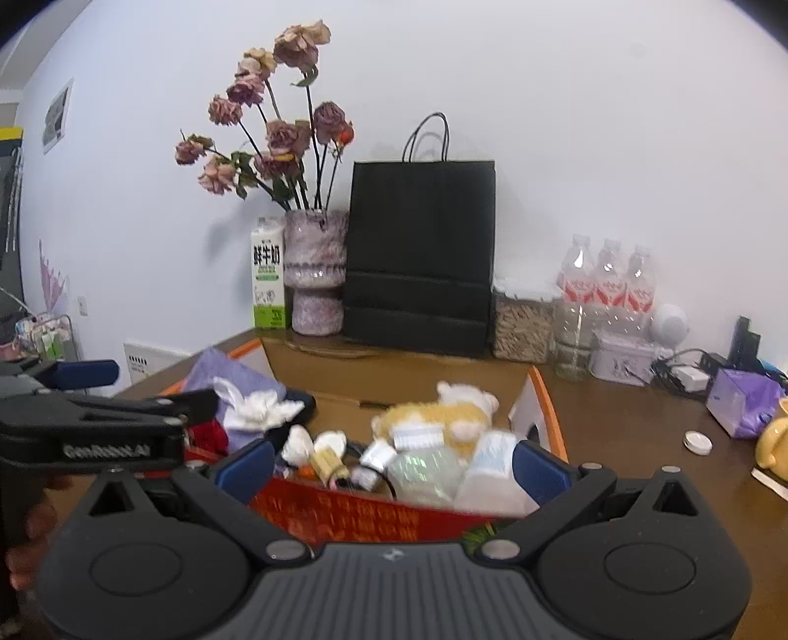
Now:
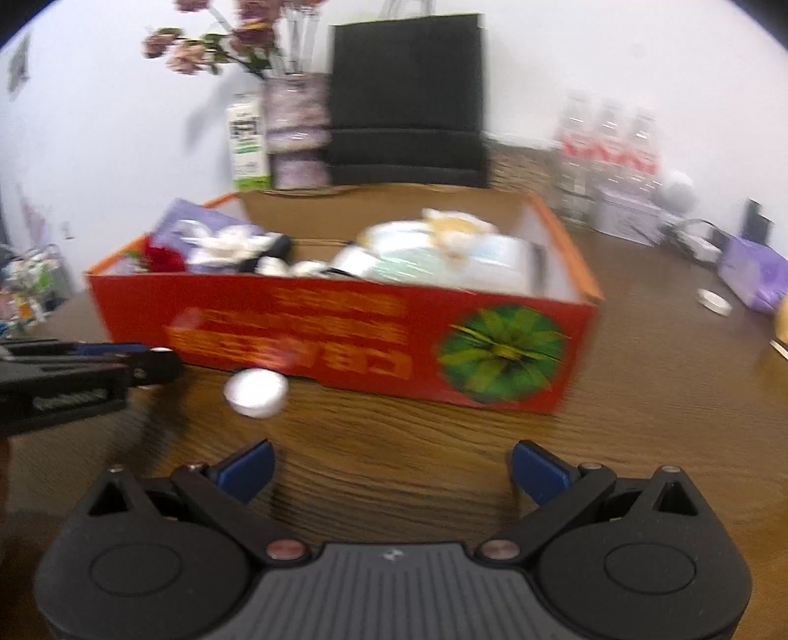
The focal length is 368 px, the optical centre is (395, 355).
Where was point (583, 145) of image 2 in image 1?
[583, 290]
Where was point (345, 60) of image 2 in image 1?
[366, 202]
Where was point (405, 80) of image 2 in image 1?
[420, 229]
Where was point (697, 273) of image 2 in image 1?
[686, 408]
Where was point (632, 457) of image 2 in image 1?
hidden
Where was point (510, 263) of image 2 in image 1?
[509, 472]
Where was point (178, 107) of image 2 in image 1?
[202, 215]
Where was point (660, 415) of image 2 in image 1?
hidden
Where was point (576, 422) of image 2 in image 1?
hidden
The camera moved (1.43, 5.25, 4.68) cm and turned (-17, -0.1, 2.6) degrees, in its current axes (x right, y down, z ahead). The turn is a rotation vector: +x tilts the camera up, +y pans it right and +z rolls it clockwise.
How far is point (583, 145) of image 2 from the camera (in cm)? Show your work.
In image 1: (583, 290)
Lens distortion: too large to triangulate
Depth ≈ 46.6 cm
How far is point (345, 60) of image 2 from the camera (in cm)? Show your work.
In image 1: (366, 202)
Lens distortion: too large to triangulate
Depth ≈ 44.8 cm
